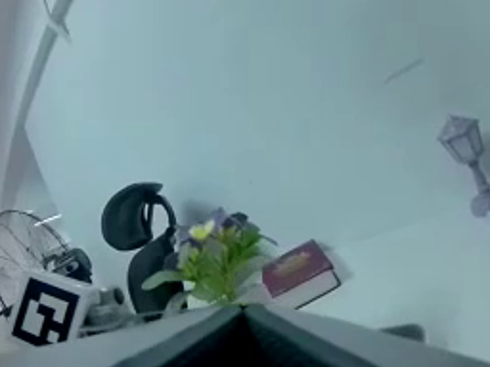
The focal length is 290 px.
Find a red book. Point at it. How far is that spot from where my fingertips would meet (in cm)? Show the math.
Where the fingertips would meet: at (232, 287), depth ≈ 10.7 cm
Red book: at (297, 276), depth ≈ 55.7 cm
Forward = object depth - fingertip depth = 55.7 - 10.7 = 45.0 cm
Right of the fingertips ≈ 10.2 cm
Down from the fingertips ≈ 20.0 cm
Distance = √(forward² + right² + down²) = √(45.0² + 10.2² + 20.0²) = 50.3 cm
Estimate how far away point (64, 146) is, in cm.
138.1
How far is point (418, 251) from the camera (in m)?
0.47
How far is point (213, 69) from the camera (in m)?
0.77
